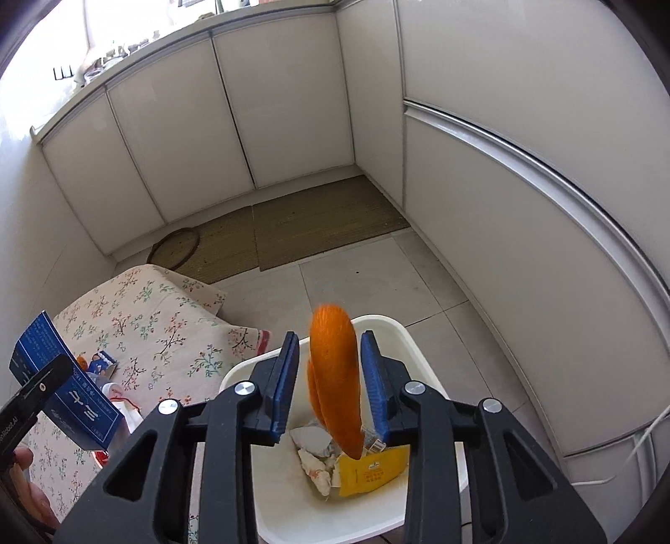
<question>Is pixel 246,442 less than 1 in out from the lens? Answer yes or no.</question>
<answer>No</answer>
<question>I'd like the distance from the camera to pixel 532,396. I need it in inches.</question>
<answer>It's roughly 13.1 in from the lens.</answer>
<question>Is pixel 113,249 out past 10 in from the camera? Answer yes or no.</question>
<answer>Yes</answer>
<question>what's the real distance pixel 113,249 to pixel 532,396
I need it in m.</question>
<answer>It comes to 1.483 m.</answer>
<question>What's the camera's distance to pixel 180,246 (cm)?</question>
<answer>Somewhere near 89.2 cm.</answer>
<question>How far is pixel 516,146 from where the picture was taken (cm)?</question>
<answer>25.0 cm, roughly.</answer>
